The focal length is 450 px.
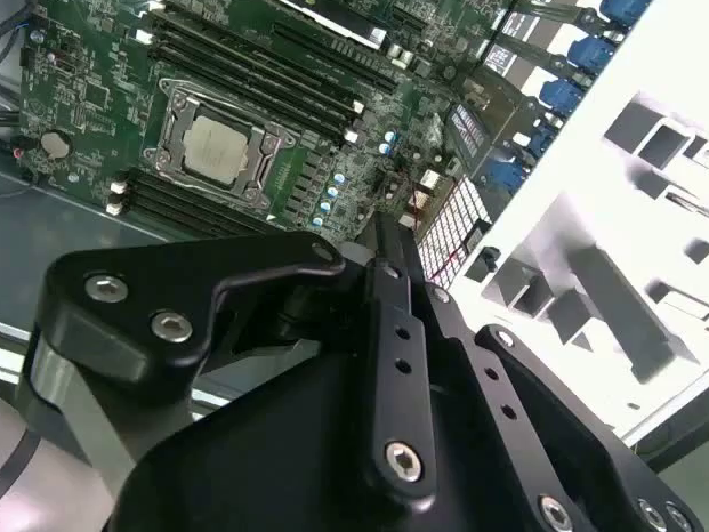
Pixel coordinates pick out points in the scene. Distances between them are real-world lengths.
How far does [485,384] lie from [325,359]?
0.107 ft

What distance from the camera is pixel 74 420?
7.4cm

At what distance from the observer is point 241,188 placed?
35.2cm

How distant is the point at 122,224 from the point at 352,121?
209mm

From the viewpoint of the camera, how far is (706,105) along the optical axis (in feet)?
1.08

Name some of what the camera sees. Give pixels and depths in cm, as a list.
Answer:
- motherboard (83, 95): 32.4 cm

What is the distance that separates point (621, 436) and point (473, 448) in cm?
56.1

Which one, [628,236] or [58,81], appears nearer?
[58,81]

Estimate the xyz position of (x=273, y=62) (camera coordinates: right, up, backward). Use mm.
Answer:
(-55, 139, -307)

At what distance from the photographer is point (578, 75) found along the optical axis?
0.644ft

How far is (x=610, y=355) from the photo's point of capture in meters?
0.46

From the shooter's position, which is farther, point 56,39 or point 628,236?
point 628,236

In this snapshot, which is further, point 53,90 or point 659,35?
point 53,90

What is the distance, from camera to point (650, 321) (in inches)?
12.01

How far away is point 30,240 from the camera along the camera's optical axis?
12.33 inches

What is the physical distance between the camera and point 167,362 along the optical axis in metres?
0.07

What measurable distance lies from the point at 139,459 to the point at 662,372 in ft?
1.01

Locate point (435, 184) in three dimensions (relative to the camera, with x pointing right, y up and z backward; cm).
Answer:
(6.0, 6.0, -33.4)
